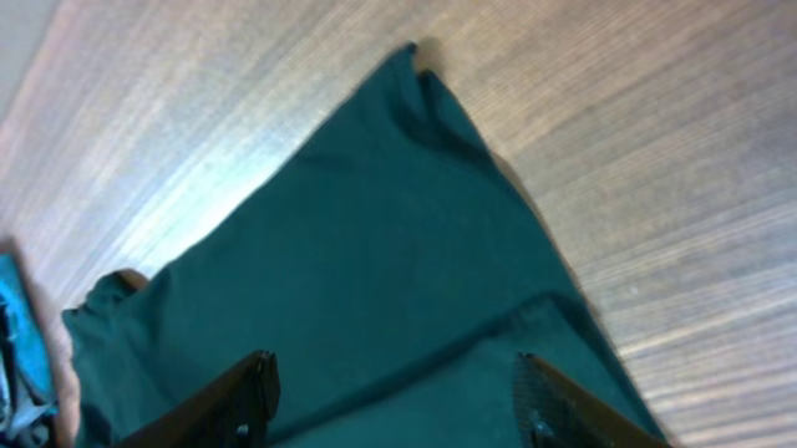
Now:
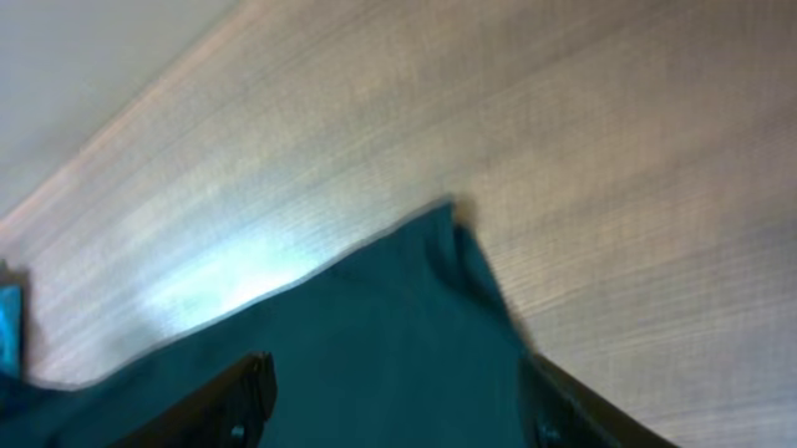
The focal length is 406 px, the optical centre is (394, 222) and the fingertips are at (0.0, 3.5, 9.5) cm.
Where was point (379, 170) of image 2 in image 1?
[325, 40]
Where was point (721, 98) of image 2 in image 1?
out of view
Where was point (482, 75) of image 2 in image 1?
out of view
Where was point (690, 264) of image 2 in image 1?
[690, 64]
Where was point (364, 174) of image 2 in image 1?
[309, 49]
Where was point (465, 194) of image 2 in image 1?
[426, 42]
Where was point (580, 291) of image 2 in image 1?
[567, 122]
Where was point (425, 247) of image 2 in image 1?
[389, 106]
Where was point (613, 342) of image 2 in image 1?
[609, 172]
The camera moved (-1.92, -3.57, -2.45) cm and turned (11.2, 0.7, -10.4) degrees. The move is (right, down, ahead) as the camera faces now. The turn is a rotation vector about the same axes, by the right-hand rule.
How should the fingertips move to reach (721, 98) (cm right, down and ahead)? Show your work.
Same point in image 1: out of view, so can't triangulate
Depth ≈ 22.3 cm
Right of the camera ≈ 18.2 cm
Down from the camera ≈ -6.9 cm
From the fingertips = (right, down, depth) − fingertips = (18.2, -6.9, 22.3) − (0.0, 3.5, 9.5) = (18.2, -10.4, 12.8) cm
Between the fingers? no
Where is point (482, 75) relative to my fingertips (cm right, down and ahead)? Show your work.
Same point in image 1: out of view, so can't triangulate
Depth ≈ 28.8 cm
Right of the camera = (x − centre x) × depth ÷ focal length = (482 − 394) × 28.8 ÷ 406 = 6.2 cm
Down from the camera = (y − centre y) × depth ÷ focal length = (75 − 222) × 28.8 ÷ 406 = -10.4 cm
From the fingertips = (right, down, depth) − fingertips = (6.2, -10.4, 28.8) − (0.0, 3.5, 9.5) = (6.2, -13.9, 19.3) cm
Between the fingers? no
